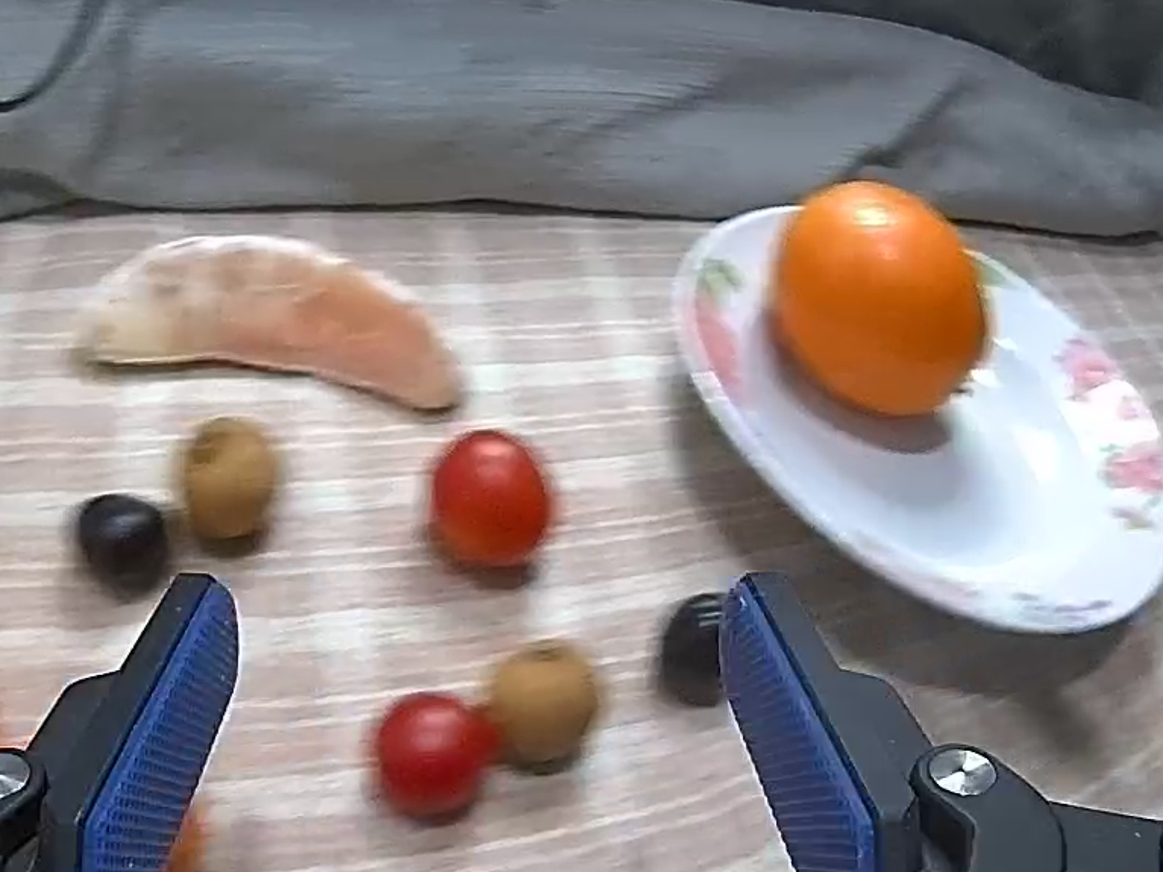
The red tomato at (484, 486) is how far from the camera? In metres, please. 0.211 m
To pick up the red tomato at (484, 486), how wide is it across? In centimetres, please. 2.7 cm
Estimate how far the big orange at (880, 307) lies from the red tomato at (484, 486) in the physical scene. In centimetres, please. 12.6 cm
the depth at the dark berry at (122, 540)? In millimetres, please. 193 mm
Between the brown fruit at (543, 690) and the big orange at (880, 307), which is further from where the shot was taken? the big orange
